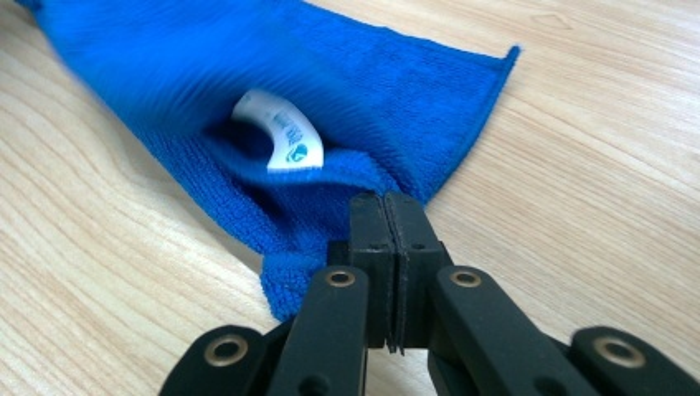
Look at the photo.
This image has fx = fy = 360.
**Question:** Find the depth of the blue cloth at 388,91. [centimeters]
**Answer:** 16.8 cm

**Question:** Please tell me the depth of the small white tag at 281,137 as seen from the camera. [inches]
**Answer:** 5.0 in

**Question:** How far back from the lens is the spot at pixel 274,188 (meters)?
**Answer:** 0.124 m

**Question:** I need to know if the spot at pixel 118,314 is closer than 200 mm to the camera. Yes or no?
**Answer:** yes

